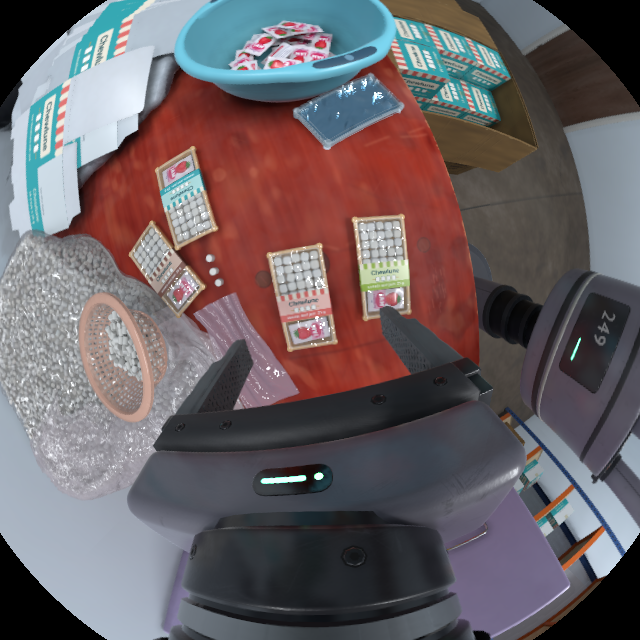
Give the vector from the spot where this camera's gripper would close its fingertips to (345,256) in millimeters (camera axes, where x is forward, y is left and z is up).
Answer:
(112, -39, 98)

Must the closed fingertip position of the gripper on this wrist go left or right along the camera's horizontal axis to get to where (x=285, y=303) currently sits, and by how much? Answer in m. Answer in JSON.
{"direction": "left", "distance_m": 0.040}

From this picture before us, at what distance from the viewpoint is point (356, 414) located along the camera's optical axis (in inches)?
2.43

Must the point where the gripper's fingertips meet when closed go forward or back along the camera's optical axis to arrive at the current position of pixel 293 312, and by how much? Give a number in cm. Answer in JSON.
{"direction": "forward", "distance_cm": 11.6}

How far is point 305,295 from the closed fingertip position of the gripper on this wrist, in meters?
0.119

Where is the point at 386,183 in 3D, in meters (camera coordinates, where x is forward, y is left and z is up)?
(0.266, -0.090, 0.184)

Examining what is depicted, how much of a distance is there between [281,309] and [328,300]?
0.204ft

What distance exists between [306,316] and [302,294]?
0.030 metres

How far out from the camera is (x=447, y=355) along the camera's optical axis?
0.093 metres

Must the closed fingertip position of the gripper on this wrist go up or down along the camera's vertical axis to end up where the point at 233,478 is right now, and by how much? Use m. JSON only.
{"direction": "down", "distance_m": 0.025}

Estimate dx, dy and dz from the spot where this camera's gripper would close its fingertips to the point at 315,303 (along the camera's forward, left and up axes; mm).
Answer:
(114, 1, 35)

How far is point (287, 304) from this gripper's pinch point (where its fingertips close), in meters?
0.123

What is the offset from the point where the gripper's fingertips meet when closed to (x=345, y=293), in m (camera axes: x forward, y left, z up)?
(0.127, -0.040, 0.050)

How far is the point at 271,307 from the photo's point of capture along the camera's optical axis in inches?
12.38

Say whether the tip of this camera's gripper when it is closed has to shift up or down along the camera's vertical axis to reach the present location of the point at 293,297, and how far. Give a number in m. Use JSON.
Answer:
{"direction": "up", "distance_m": 0.043}

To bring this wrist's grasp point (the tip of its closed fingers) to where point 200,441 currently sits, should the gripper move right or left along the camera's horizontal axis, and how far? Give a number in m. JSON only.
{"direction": "left", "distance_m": 0.033}

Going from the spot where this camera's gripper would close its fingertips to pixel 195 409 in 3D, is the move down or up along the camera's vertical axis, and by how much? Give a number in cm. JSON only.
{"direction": "down", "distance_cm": 3.1}

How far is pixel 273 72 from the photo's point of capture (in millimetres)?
124

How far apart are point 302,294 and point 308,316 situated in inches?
1.20

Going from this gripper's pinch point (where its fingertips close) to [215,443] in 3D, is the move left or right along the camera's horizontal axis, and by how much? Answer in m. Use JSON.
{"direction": "left", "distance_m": 0.027}
